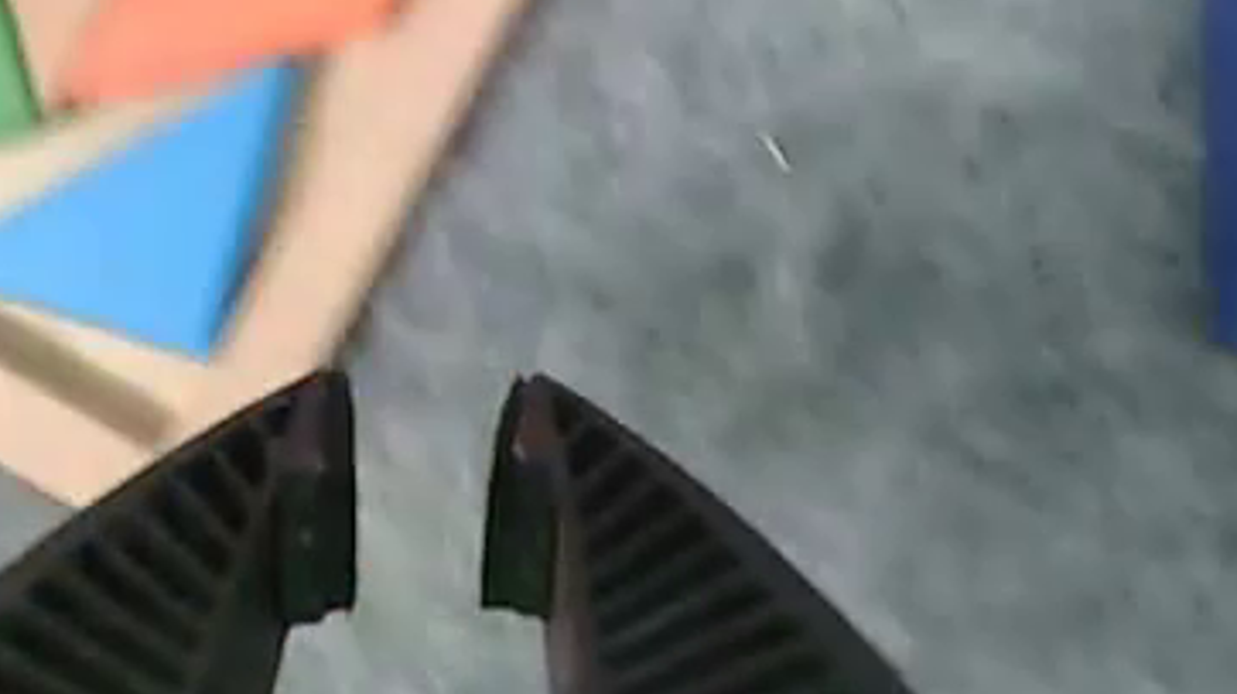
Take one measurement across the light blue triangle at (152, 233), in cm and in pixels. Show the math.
Actual size ≈ 2.5 cm
Edges: (105, 152), (216, 341)
Size in pixels = sqrt((216 - 105)^2 + (341 - 152)^2) = 219 px
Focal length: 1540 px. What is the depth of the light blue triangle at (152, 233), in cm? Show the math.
Distance from the camera = focal length * actual size / size in pixels = 1540 * 2.5 / 219 = 17.6 cm
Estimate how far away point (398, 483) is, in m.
0.179
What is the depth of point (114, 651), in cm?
9.7
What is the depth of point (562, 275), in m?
0.177
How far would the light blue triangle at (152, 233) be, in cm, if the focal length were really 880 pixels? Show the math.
Distance from the camera = focal length * actual size / size in pixels = 880 * 2.5 / 219 = 10.0 cm
